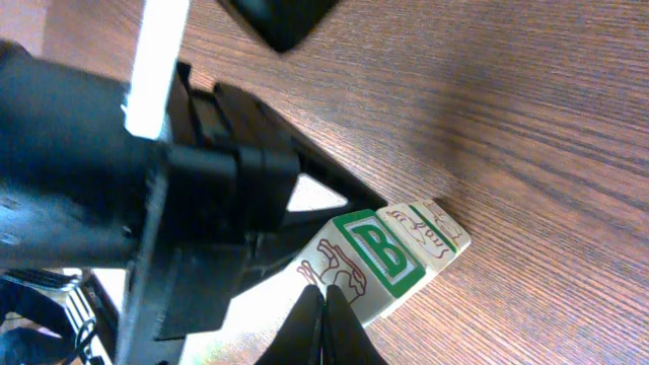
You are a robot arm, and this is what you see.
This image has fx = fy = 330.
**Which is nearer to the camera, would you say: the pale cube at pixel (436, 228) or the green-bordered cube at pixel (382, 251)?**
the green-bordered cube

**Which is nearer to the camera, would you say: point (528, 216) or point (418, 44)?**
point (528, 216)

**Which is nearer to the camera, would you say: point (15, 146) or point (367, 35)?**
point (15, 146)

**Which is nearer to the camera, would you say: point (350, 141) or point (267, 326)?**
point (350, 141)

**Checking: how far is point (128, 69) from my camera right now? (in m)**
0.387 metres

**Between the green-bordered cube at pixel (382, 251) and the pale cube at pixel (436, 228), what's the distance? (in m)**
0.043 metres

